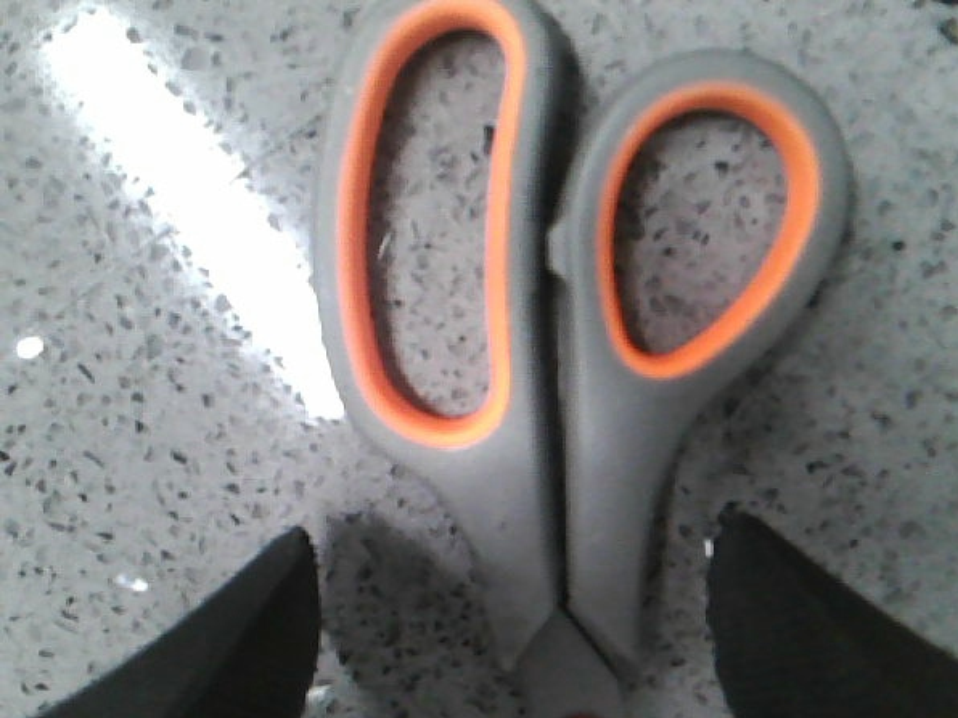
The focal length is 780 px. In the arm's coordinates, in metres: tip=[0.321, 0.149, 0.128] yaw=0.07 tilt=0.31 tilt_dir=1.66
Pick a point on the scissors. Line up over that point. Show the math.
Scissors: pixel (552, 481)
Where the gripper would land: (524, 570)
Error right in the image ≈ 0.004 m
Error up in the image ≈ 0.014 m
Image right, in the arm's axes = (cos(yaw), sin(yaw)) = (cos(0.07), sin(0.07)) = (0.998, 0.070)
Image up, in the arm's axes = (-sin(yaw), cos(yaw)) = (-0.070, 0.998)
Move = error right × image right + error up × image up = 0.004 × (0.998, 0.070) + 0.014 × (-0.070, 0.998) = (0.003, 0.014) m
New position = tip + move = (0.321, 0.149) + (0.003, 0.014) = (0.324, 0.163) m
Length of the move = √(0.003² + 0.014²) = 0.014 m
Lined up before the move (within 0.02 m)? 0.014 < 0.02, so yes
